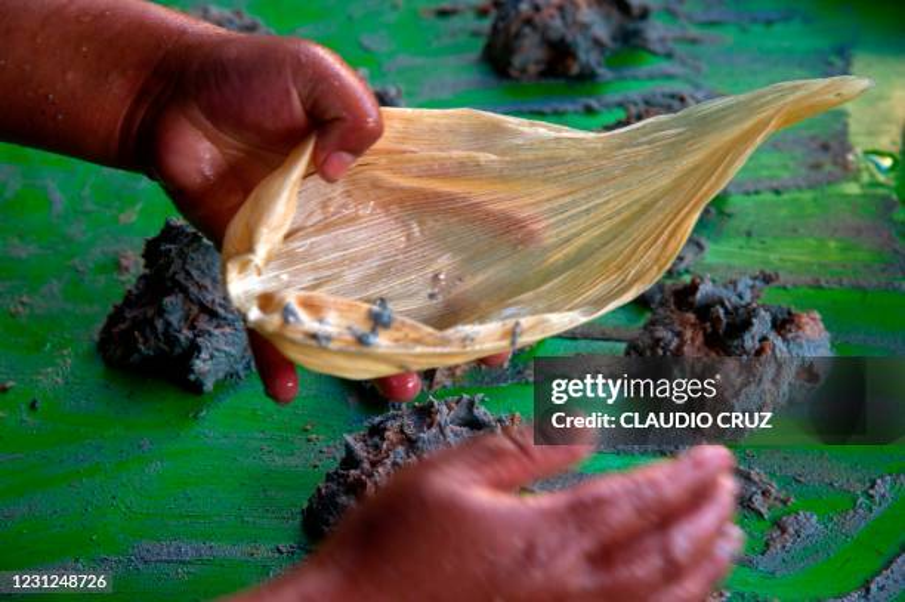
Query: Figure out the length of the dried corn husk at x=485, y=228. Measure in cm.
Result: Roughly 20.8cm.
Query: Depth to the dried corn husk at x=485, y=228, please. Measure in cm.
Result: Roughly 53.0cm.
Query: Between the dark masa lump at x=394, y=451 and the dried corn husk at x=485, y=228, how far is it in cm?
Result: Roughly 7.6cm.
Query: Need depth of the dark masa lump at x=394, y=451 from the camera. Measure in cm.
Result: Roughly 52.7cm.
